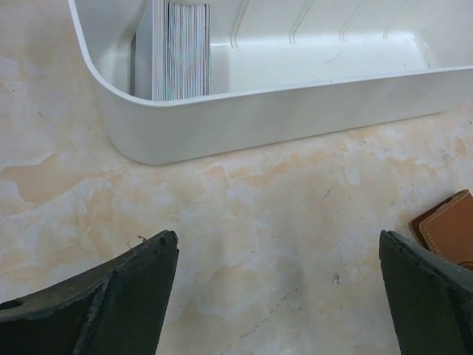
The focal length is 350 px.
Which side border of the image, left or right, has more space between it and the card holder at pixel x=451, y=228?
left
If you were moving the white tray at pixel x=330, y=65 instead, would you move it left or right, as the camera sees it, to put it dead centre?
left
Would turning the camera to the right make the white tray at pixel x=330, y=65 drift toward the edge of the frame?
no
